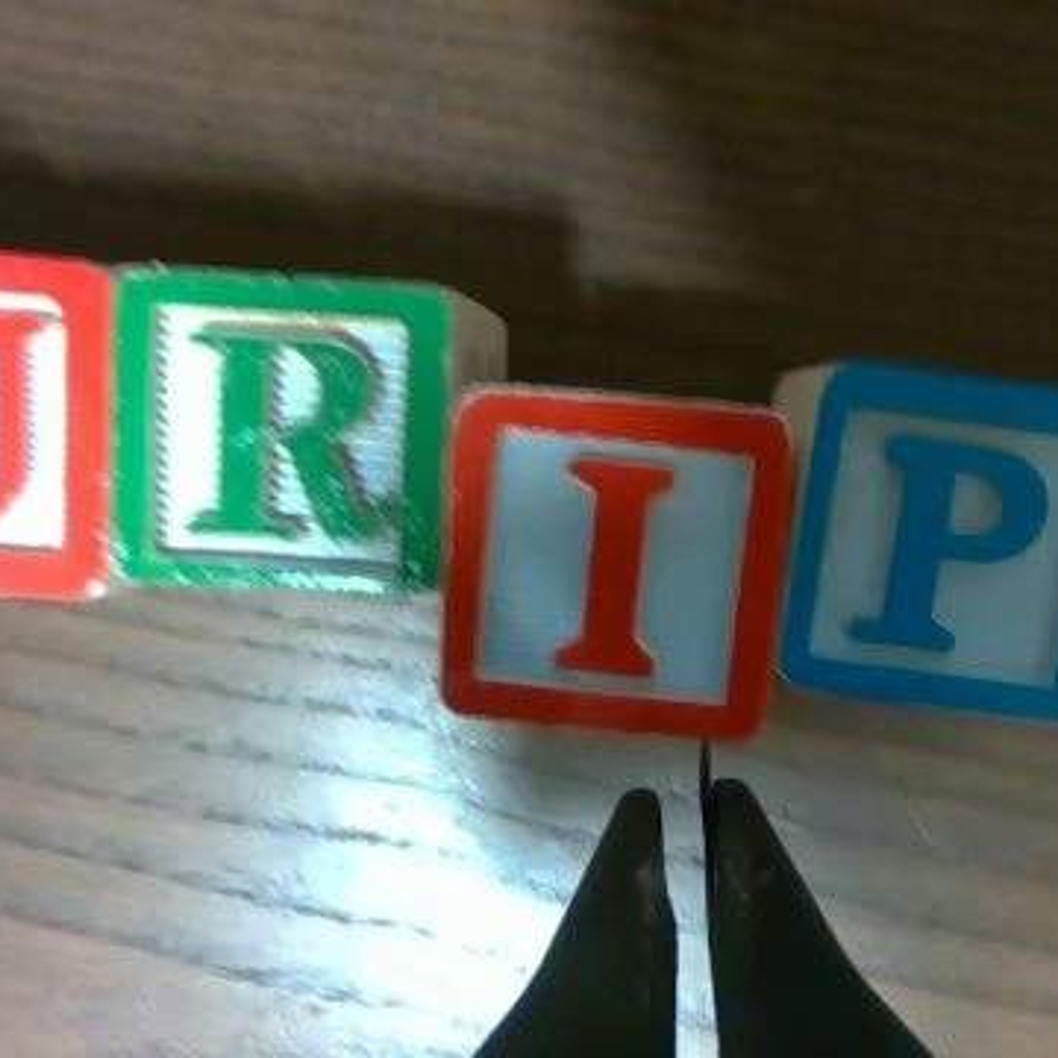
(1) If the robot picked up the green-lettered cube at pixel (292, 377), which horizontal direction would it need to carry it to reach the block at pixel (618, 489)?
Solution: right
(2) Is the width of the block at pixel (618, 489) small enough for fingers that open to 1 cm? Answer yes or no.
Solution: no
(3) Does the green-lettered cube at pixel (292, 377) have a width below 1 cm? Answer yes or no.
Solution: no
